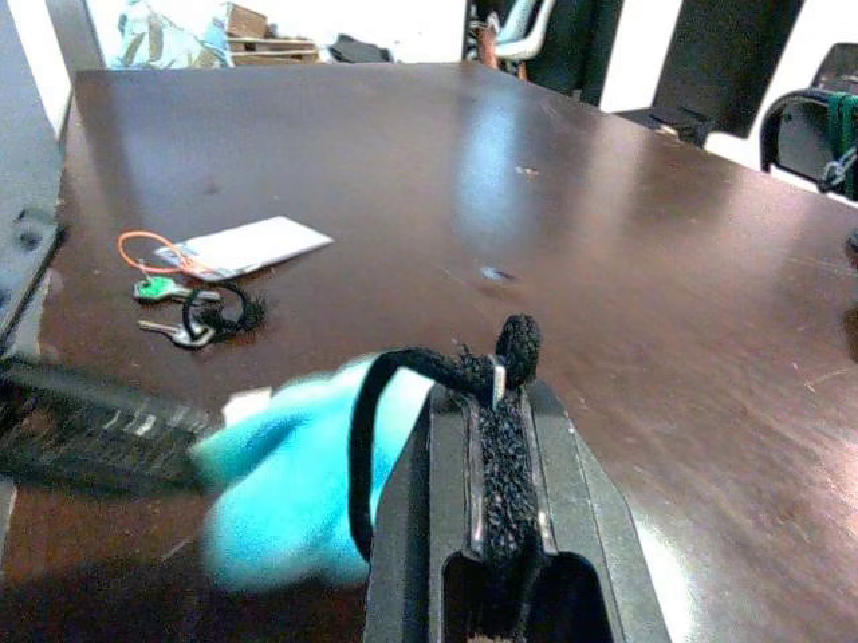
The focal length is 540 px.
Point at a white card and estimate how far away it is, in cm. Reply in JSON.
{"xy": [231, 253], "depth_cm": 36.7}
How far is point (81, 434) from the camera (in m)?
0.140
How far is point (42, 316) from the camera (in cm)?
30.8
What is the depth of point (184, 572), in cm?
18.8
